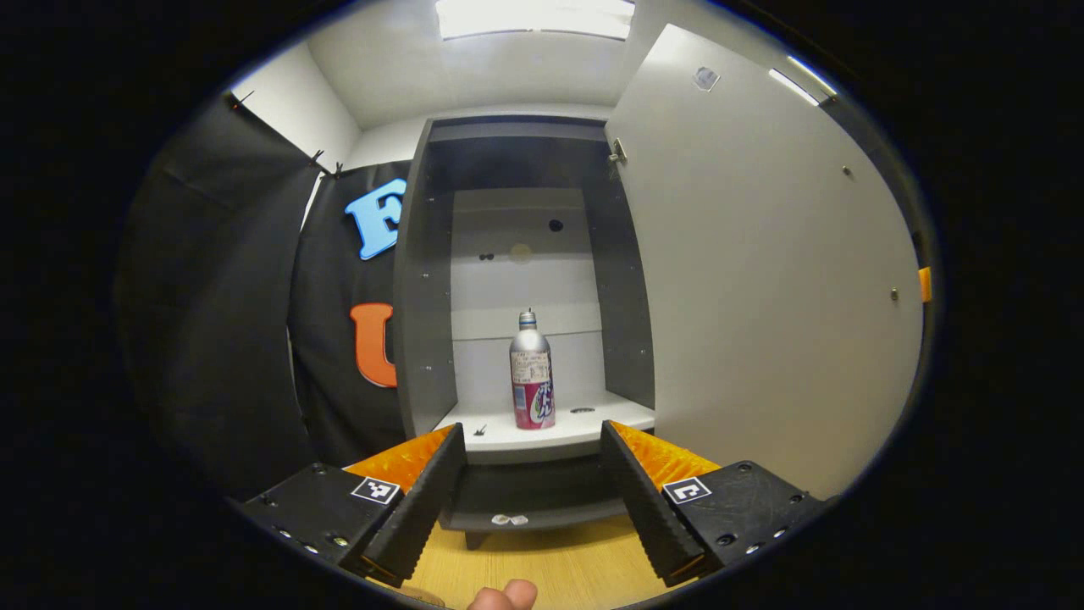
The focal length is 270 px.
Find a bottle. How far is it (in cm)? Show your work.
Pixel: (532, 375)
Edge pixels: (511, 371), (552, 368)
Apparent size = sqrt((552 - 511)^2 + (371 - 368)^2) = 41 px
Real size ≈ 5.9 cm
Distance from the camera = focal length * real size / apparent size = 270 * 5.9 / 41 = 38.9 cm
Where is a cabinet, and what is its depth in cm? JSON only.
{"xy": [423, 305], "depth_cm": 39.7}
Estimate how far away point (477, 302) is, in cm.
60.0
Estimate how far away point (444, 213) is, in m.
0.540
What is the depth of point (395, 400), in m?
0.667
